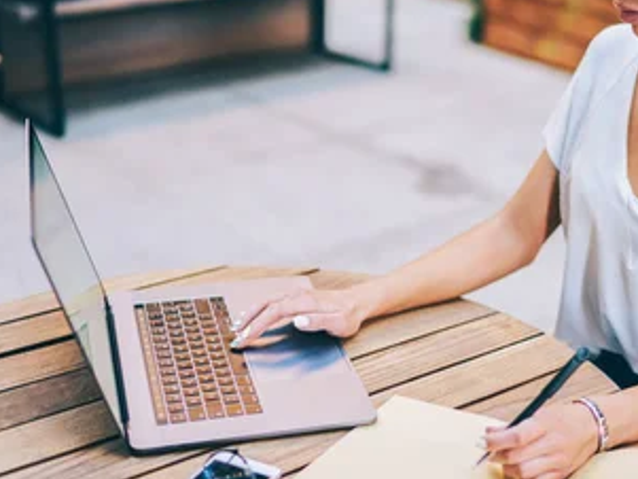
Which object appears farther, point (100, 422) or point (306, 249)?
point (306, 249)

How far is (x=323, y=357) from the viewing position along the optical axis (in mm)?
1422

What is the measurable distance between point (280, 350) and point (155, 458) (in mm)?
244

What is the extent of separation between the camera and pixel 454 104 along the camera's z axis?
205 inches

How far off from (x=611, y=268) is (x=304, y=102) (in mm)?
3755

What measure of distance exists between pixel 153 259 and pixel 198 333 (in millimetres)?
2185

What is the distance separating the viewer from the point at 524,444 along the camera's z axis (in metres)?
1.15

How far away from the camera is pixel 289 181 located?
14.0 ft

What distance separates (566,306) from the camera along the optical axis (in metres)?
1.70

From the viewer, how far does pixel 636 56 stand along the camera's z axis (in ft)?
5.50

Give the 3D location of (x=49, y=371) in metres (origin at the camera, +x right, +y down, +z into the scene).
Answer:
(-0.32, 0.16, 1.42)

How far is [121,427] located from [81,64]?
443 centimetres

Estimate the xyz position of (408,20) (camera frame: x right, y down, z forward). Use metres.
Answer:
(0.53, -1.31, 6.77)

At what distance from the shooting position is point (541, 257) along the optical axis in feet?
12.0

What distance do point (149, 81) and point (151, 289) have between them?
4.10 m

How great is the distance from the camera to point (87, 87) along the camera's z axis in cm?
546

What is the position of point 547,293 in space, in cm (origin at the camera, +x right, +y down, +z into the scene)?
(69, 16, 338)

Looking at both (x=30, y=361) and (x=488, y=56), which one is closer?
(x=30, y=361)

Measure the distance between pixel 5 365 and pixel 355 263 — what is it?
2.18 m

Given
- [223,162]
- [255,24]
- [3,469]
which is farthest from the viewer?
[255,24]

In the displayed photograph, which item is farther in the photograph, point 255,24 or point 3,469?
point 255,24

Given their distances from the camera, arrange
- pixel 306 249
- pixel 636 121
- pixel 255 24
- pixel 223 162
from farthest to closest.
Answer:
pixel 255 24, pixel 223 162, pixel 306 249, pixel 636 121

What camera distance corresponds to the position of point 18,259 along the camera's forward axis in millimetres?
3608
